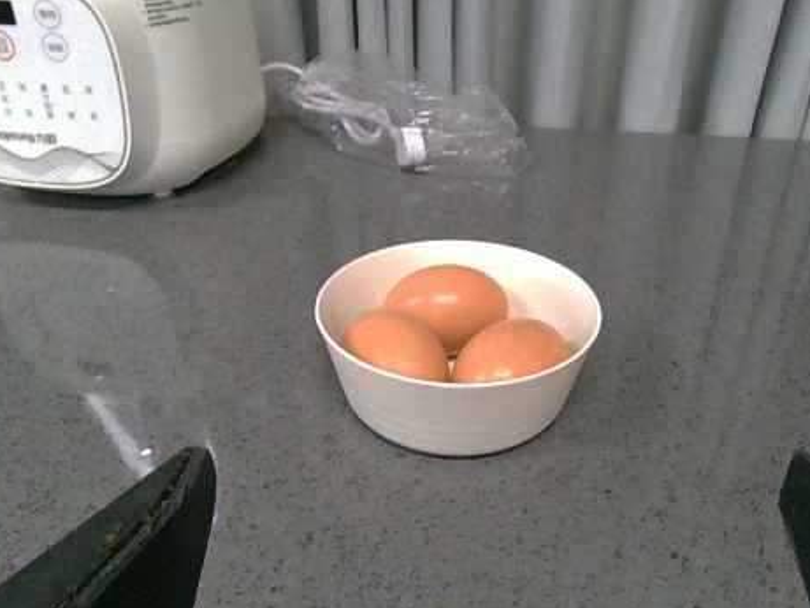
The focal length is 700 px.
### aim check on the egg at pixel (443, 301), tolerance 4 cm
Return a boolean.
False

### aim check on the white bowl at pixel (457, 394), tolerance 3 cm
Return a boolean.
False

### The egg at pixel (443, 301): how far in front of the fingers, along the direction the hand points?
Approx. 190 mm

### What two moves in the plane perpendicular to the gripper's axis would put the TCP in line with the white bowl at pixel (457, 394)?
Right 1 mm; down 77 mm

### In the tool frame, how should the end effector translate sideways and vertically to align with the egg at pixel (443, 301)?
Left 3 mm; down 77 mm

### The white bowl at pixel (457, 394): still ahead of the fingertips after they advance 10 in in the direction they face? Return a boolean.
False

